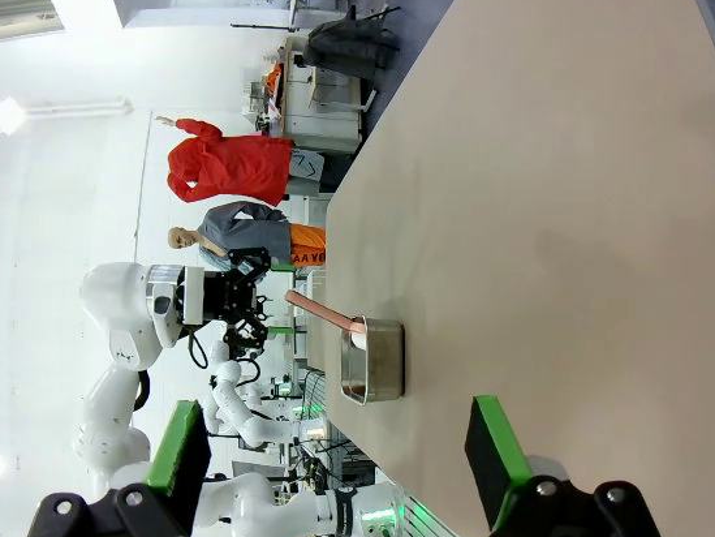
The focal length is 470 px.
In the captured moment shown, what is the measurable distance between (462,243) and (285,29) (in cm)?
392.9

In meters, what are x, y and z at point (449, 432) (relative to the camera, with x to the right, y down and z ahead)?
(0.101, 0.176, 0.484)

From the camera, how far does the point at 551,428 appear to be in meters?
0.316

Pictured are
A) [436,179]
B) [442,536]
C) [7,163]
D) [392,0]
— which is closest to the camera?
[436,179]

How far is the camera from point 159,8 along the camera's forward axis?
3489 mm

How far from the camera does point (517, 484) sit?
0.354 feet

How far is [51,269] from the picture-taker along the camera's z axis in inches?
163.14

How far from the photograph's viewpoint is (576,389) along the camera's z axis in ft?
0.964

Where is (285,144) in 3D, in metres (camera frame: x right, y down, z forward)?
(-0.528, -0.927, 3.399)

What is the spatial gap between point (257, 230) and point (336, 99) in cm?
156.1

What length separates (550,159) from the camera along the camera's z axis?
1.104ft

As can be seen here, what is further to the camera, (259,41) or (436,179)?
(259,41)

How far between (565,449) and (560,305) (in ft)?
0.340

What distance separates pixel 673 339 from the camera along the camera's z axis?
21.5 cm

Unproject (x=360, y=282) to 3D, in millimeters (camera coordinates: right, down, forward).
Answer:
(5, 26, 898)

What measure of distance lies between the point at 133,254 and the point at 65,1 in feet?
8.502

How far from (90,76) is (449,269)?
468.1 centimetres

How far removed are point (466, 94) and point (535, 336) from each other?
0.891 feet

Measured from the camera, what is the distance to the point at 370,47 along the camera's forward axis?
328.8cm

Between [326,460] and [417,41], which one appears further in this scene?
[417,41]

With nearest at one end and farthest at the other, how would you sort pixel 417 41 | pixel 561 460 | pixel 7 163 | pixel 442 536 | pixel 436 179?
pixel 561 460 < pixel 436 179 < pixel 442 536 < pixel 417 41 < pixel 7 163

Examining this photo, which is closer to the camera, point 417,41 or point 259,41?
point 417,41

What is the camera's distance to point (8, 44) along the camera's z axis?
3125 millimetres
